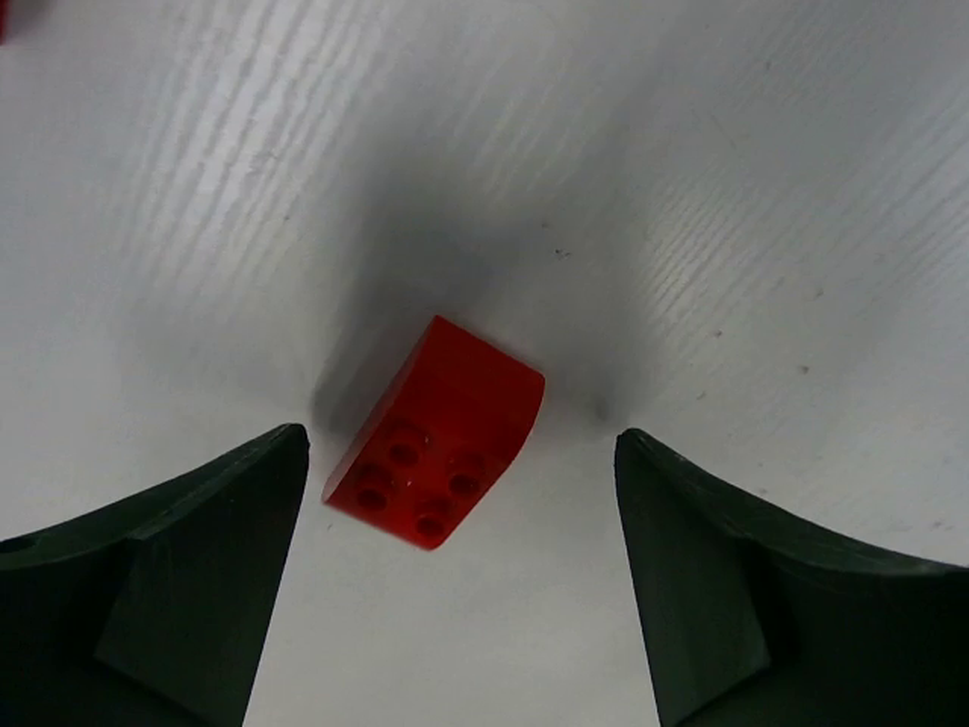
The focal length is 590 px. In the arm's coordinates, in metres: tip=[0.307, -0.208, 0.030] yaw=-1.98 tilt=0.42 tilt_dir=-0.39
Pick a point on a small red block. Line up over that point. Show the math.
Small red block: pixel (456, 415)
Spot straight below the gripper: (456, 440)
Gap right in the picture ~ 0.000 m
Gap up in the picture ~ 0.011 m
Picture right, in the arm's axes = (cos(yaw), sin(yaw)) = (cos(-1.98), sin(-1.98)) = (-0.398, -0.917)
Picture up, in the arm's axes = (-sin(yaw), cos(yaw)) = (0.917, -0.398)
Move = gap right * picture right + gap up * picture up = 0.000 * (-0.398, -0.917) + 0.011 * (0.917, -0.398) = (0.010, -0.004) m
Target = tip + move = (0.307, -0.208) + (0.010, -0.004) = (0.317, -0.212) m
Distance to move = sqrt(0.010**2 + (-0.004)**2) = 0.011 m
Lined up already (within 0.02 m)? 0.011 < 0.02, so yes
